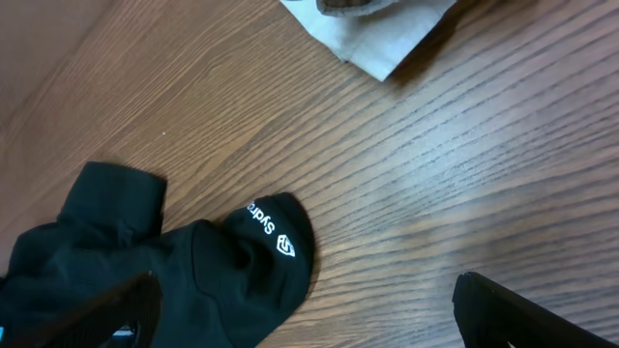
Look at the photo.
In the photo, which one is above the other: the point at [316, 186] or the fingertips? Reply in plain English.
In the photo, the point at [316, 186] is above the fingertips.

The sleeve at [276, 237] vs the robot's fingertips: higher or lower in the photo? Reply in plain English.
In the photo, the sleeve at [276, 237] appears higher than the robot's fingertips.

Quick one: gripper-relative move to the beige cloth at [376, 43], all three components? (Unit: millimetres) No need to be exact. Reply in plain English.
41 millimeters to the right, 63 millimeters up and 131 millimeters forward to reach the beige cloth at [376, 43].

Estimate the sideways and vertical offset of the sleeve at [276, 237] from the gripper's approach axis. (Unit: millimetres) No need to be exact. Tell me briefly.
Go 26 millimeters to the left and 82 millimeters down.

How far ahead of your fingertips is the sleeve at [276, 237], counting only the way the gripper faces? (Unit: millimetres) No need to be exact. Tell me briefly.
Looks like 137 millimeters.

